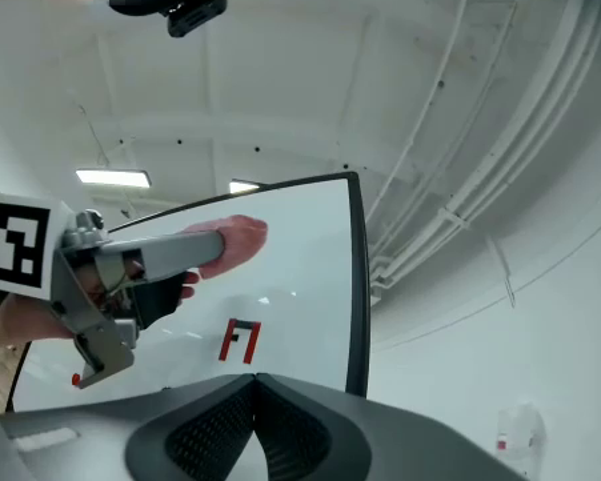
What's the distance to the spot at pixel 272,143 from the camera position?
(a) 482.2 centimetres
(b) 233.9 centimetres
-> (b)
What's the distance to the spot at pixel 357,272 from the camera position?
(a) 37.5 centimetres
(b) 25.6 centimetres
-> (b)
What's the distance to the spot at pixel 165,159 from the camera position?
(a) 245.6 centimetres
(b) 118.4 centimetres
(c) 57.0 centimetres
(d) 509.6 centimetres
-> (a)
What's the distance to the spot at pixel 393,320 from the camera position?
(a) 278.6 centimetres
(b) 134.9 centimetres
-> (a)
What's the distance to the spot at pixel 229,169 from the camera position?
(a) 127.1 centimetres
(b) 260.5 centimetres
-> (b)
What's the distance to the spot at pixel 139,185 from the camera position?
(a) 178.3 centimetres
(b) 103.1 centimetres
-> (a)
